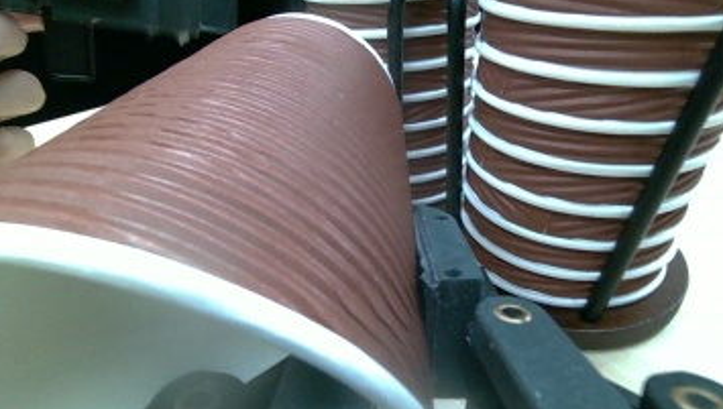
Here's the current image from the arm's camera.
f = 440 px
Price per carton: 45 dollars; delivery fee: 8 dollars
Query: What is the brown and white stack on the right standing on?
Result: The stack is standing on a dark brown base.
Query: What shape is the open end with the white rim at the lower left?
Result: Round
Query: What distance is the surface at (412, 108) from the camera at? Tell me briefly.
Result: Roughly 20.7 centimetres from the viewpoint.
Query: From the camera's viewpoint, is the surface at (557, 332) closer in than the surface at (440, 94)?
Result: yes
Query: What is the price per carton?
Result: 45 dollars
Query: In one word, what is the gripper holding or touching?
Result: Cup
